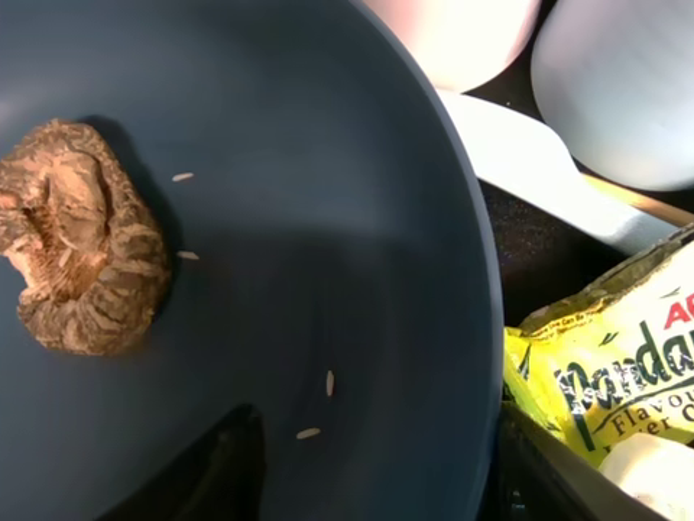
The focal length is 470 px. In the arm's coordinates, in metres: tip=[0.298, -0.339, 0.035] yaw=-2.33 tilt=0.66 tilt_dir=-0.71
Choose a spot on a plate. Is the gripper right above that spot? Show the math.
Plate: at (300, 188)
Going straight down, the gripper lands at: (374, 415)
Error right in the image ≈ -0.021 m
Error up in the image ≈ 0.060 m
Image right, in the arm's axes = (cos(yaw), sin(yaw)) = (cos(-2.33), sin(-2.33)) = (-0.688, -0.725)
Image up, in the arm's axes = (-sin(yaw), cos(yaw)) = (0.725, -0.688)
Move = error right · image right + error up · image up = -0.021 · (-0.688, -0.725) + 0.060 · (0.725, -0.688) = (0.058, -0.026) m
New position = tip + move = (0.298, -0.339) + (0.058, -0.026) = (0.356, -0.365) m
Length of the move = √(0.058² + (-0.026)²) = 0.064 m
Lined up (within 0.02 m)? 0.064 ≥ 0.02, so no
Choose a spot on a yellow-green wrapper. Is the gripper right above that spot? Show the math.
Yellow-green wrapper: at (647, 361)
Going straight down, the gripper lands at: (374, 415)
Error right in the image ≈ 0.070 m
Error up in the image ≈ 0.014 m
Image right, in the arm's axes = (cos(yaw), sin(yaw)) = (cos(-2.33), sin(-2.33)) = (-0.688, -0.725)
Image up, in the arm's axes = (-sin(yaw), cos(yaw)) = (0.725, -0.688)
Move = error right · image right + error up · image up = 0.070 · (-0.688, -0.725) + 0.014 · (0.725, -0.688) = (-0.038, -0.060) m
New position = tip + move = (0.298, -0.339) + (-0.038, -0.060) = (0.260, -0.399) m
Length of the move = √((-0.038)² + (-0.060)²) = 0.071 m
Lined up (within 0.02 m)? 0.071 ≥ 0.02, so no
